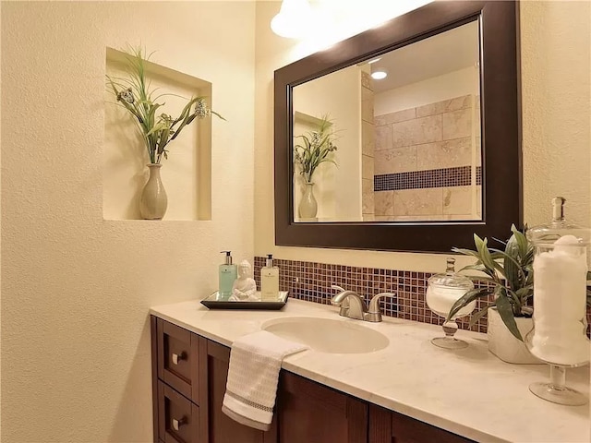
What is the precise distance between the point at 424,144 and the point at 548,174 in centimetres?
37

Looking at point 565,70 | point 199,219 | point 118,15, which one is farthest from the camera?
point 199,219

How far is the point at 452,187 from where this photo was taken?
1.11m

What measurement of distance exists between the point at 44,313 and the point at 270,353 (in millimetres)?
779

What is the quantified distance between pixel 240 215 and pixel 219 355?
0.79 m

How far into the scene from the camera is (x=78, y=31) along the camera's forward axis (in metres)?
1.22

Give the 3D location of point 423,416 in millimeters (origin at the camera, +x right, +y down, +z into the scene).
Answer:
(221, 338, 615)

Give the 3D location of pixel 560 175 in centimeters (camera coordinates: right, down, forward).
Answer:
(68, -12, 92)

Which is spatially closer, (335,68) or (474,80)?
(474,80)

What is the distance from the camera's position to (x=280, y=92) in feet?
5.36

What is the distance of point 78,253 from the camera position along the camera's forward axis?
121cm

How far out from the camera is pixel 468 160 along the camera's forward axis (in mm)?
1079

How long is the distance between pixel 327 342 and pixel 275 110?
1047 mm

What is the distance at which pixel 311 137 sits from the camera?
1.54 metres

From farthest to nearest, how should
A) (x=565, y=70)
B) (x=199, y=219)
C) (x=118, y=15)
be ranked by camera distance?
1. (x=199, y=219)
2. (x=118, y=15)
3. (x=565, y=70)

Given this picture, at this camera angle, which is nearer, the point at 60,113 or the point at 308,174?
the point at 60,113

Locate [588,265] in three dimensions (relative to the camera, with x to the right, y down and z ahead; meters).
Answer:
(0.71, 0.11, 0.86)

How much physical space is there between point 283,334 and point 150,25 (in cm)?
131

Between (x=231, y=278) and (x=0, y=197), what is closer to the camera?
(x=0, y=197)

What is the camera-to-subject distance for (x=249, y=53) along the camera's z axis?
1.77 m

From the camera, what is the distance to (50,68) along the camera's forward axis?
115 centimetres

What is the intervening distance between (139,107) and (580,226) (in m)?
1.49

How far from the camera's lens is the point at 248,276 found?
147cm
